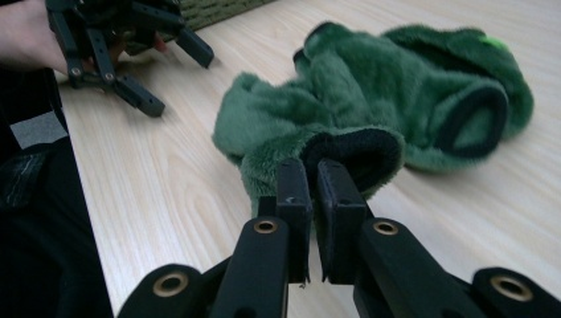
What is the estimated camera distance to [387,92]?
0.20m

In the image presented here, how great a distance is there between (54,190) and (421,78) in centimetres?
36.6

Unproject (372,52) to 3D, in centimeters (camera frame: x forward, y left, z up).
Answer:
(20.7, -6.7, 7.7)

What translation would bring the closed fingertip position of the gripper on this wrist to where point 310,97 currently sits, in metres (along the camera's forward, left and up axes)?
(0.071, -0.010, 0.046)

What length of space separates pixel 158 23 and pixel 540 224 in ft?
1.12

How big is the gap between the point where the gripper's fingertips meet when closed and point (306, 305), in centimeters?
8.4

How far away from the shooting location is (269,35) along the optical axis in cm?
34.4

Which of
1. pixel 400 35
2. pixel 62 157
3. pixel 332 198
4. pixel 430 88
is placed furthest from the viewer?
pixel 62 157

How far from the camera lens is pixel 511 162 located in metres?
0.20

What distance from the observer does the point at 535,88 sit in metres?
0.24

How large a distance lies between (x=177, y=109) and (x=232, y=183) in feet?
0.36

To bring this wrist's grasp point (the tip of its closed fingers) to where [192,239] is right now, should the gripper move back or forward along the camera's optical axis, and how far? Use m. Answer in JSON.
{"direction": "forward", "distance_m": 0.075}

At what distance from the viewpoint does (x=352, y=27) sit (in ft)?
1.10

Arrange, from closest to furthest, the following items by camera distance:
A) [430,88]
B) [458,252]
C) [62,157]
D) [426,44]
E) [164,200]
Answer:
[458,252] < [430,88] < [164,200] < [426,44] < [62,157]

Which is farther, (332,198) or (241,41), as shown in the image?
(241,41)

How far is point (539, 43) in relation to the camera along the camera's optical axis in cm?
27.6

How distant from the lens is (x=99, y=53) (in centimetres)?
23.6

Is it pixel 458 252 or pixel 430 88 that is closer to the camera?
pixel 458 252

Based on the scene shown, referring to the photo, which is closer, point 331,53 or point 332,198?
point 332,198

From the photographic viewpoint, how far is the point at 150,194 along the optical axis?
0.21 metres

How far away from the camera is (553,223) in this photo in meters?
0.17

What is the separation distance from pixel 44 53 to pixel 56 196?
0.477 ft

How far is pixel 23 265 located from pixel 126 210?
0.446 feet

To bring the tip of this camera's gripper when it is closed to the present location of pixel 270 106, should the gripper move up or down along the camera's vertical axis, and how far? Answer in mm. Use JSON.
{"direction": "up", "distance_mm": 39}

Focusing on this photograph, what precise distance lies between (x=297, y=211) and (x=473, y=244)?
0.477 ft

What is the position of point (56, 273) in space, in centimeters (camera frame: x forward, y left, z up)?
(25.5, 20.0, -10.2)

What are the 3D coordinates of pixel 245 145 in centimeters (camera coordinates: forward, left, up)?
(17.4, 2.1, 0.8)
